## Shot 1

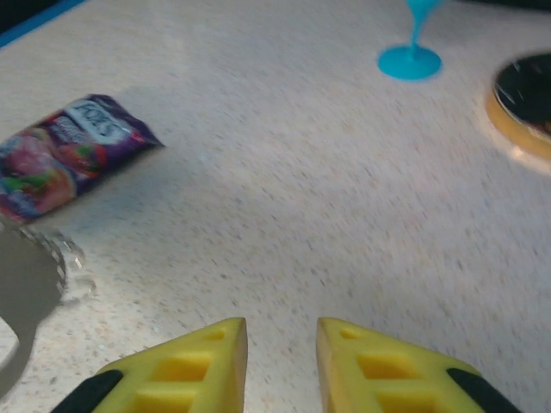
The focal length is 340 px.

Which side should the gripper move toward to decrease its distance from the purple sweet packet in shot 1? left
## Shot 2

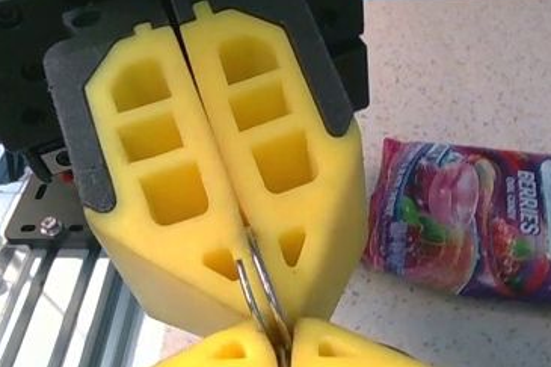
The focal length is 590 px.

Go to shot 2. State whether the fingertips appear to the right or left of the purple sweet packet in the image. left
